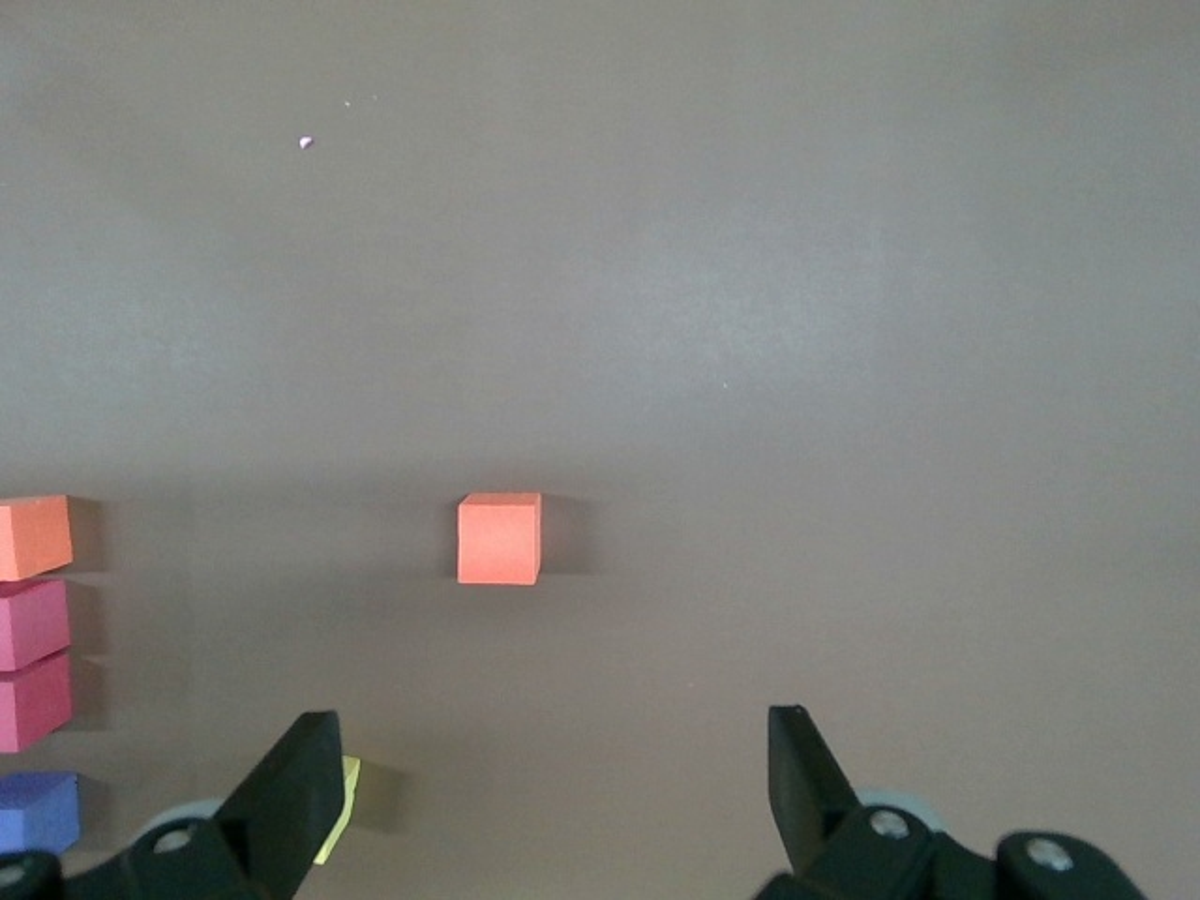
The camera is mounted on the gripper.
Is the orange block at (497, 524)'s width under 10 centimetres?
Yes.

